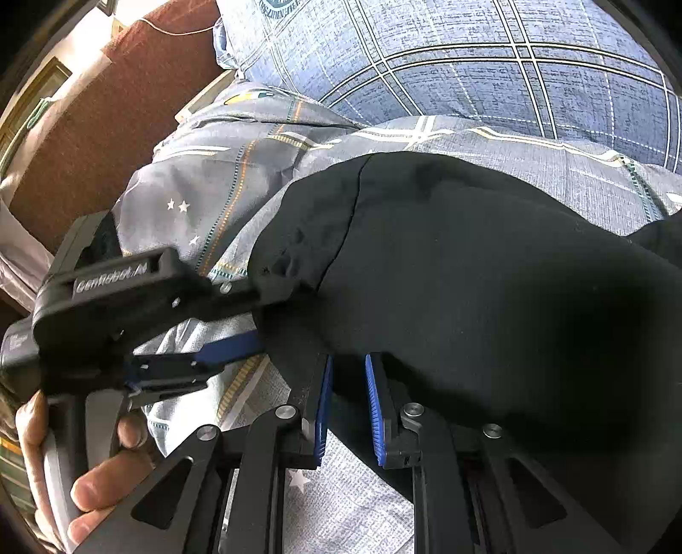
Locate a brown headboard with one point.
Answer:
[106,106]

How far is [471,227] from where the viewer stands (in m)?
0.118

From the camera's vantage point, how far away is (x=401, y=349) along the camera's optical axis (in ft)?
0.378

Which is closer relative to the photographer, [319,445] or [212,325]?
[319,445]

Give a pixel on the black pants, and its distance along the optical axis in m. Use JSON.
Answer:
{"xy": [469, 264], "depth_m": 0.112}

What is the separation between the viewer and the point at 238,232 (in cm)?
27.2

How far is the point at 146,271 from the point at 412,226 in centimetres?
12.9

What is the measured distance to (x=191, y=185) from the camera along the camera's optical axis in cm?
27.1

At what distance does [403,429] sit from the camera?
70 mm

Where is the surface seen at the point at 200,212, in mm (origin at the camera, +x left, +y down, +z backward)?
(176, -97, -269)

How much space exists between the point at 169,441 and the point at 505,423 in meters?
0.300

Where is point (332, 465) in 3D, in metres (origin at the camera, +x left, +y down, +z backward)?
(0.008, 0.090, -0.115)

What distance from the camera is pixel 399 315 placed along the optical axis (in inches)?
4.80

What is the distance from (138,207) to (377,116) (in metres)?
0.358

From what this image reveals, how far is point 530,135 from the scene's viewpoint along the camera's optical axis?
0.180 metres

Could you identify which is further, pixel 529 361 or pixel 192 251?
pixel 192 251

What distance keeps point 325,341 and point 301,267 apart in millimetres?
49

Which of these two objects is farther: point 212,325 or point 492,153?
point 212,325

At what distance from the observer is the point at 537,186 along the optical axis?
5.23 inches
